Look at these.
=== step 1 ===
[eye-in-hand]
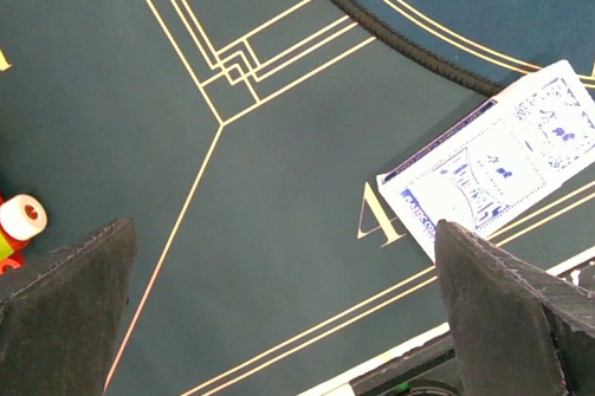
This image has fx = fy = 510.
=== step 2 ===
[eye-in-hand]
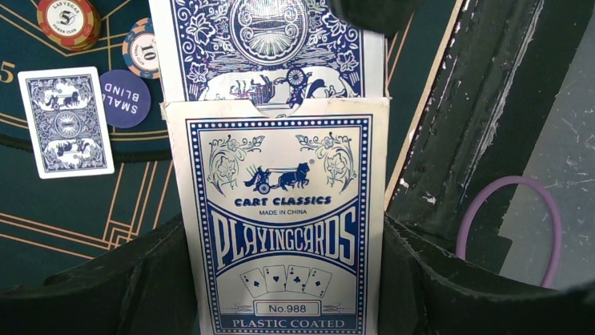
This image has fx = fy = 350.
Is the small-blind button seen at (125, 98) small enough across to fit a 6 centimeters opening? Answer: yes
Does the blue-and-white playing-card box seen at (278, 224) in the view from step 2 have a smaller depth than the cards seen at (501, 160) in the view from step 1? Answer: yes
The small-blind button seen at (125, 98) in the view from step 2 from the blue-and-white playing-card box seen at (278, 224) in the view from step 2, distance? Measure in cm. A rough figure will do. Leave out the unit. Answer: 23
